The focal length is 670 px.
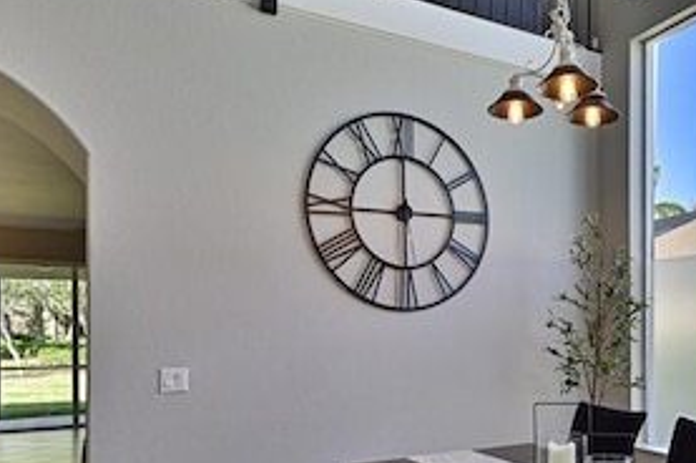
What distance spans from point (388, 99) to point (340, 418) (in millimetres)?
1775

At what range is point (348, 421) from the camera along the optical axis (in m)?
3.58

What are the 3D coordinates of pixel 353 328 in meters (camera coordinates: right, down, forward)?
(0.05, 0.54, 3.66)

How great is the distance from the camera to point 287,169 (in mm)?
3653

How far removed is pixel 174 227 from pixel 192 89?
0.66 meters

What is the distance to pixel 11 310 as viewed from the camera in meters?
9.79

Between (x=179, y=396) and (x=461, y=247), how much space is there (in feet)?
5.69

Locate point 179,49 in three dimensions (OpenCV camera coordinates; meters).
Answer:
(-0.72, -0.80, 3.54)

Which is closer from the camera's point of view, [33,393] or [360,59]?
[360,59]

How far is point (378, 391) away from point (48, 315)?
7.45 meters

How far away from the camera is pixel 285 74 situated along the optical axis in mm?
3716

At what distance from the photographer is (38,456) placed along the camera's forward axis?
25.0 feet

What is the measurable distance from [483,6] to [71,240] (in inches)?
296

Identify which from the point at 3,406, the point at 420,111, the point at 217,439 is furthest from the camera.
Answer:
the point at 3,406

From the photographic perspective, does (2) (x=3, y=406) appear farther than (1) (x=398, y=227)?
Yes

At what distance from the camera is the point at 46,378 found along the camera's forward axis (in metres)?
9.77

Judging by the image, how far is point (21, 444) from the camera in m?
8.43

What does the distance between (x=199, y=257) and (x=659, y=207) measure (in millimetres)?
2730

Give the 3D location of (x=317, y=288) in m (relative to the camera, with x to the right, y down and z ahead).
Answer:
(-0.13, 0.32, 3.62)

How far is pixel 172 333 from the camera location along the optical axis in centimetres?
331

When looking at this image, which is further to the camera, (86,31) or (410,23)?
(410,23)

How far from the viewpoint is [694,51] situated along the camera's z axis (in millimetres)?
3900

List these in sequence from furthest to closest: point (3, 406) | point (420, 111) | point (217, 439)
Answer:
1. point (3, 406)
2. point (420, 111)
3. point (217, 439)
